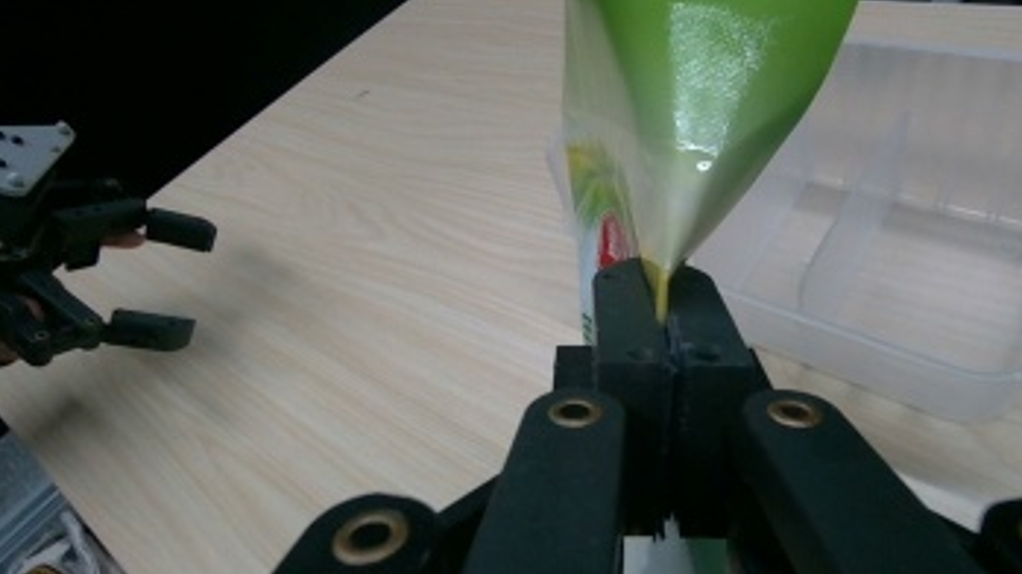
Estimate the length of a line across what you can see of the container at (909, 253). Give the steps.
Actual span ≈ 16.1 cm
Edge pixels: (855, 381), (984, 54)
Span in the image = √((984 − 855)² + (381 − 54)²) = 352 px
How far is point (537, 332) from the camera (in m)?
0.365
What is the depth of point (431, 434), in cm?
33.7
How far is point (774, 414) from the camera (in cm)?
7.1
